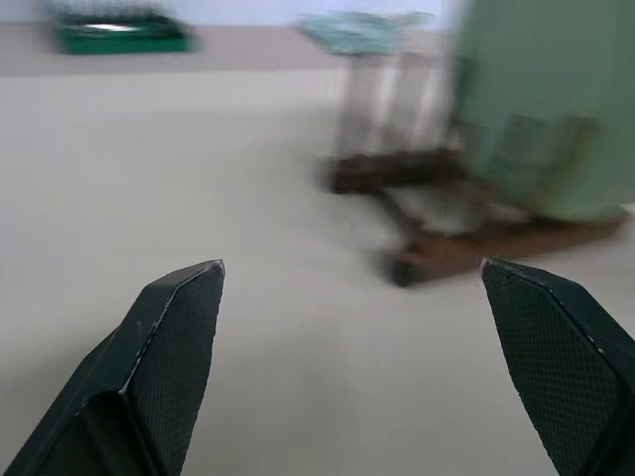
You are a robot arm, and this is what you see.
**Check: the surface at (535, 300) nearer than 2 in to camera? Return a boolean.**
false

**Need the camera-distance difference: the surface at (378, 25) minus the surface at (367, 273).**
around 17.0 in

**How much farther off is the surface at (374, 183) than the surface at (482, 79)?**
around 1.7 in

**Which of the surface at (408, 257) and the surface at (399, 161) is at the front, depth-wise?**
the surface at (408, 257)

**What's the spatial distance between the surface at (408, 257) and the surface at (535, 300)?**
around 5.4 in

